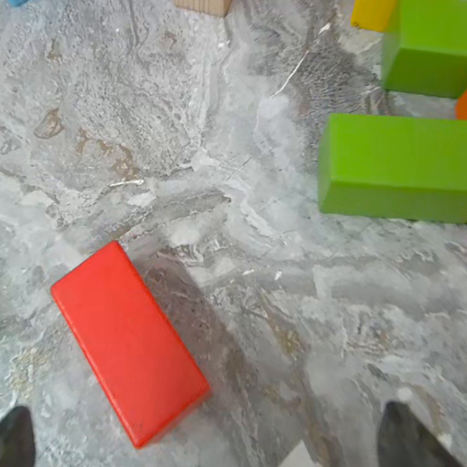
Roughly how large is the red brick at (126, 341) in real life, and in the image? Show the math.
True size ≈ 5.8 cm
Edge pixels: (79, 265), (176, 422)
Apparent size = √((176 − 79)² + (422 − 265)²) = 185 px
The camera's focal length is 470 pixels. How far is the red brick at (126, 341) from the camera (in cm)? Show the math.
Distance from the camera = focal length × true size / apparent size = 470 × 5.8 / 185 = 14.7 cm
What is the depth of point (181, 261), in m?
0.19
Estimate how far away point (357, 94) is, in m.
0.22
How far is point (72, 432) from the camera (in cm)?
16.8
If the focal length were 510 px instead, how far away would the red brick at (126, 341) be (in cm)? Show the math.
Distance from the camera = focal length × true size / apparent size = 510 × 5.8 / 185 = 16.0 cm
